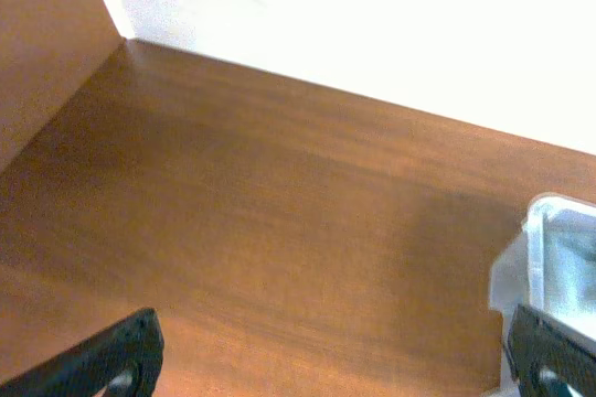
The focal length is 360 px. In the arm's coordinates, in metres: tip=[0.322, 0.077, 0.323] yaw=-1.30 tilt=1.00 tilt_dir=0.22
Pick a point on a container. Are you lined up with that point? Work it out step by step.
Container: at (594, 264)
Spot straight below the gripper: (313, 392)
Gap right in the image ≈ 0.270 m
Gap up in the image ≈ 0.108 m
Image right, in the arm's axes = (cos(yaw), sin(yaw)) = (cos(-1.30), sin(-1.30)) = (0.267, -0.964)
Image up, in the arm's axes = (-sin(yaw), cos(yaw)) = (0.964, 0.267)
Move = gap right · image right + gap up · image up = 0.270 · (0.267, -0.964) + 0.108 · (0.964, 0.267) = (0.176, -0.231) m
Target = tip + move = (0.322, 0.077) + (0.176, -0.231) = (0.498, -0.154) m
Length of the move = √(0.176² + (-0.231)²) = 0.290 m
Lined up (within 0.02 m)? 0.290 ≥ 0.02, so no
